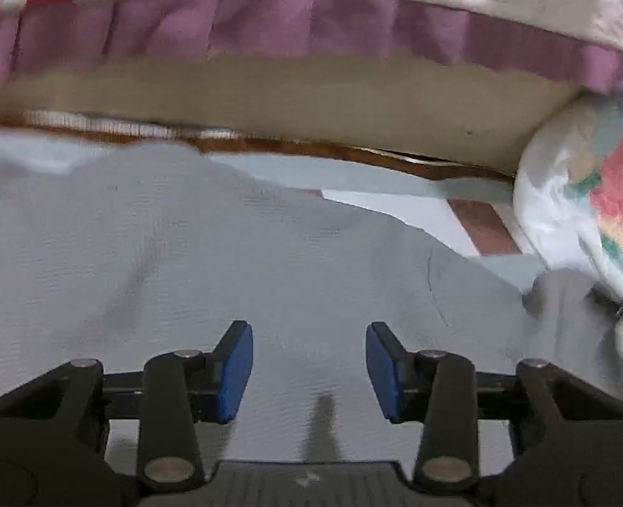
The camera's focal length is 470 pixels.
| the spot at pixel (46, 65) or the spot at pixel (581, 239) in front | The spot at pixel (46, 65). |
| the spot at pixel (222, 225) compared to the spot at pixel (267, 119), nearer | The spot at pixel (222, 225). |
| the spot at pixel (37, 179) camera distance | 229 mm. |
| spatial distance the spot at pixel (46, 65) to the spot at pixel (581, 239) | 536 mm. |
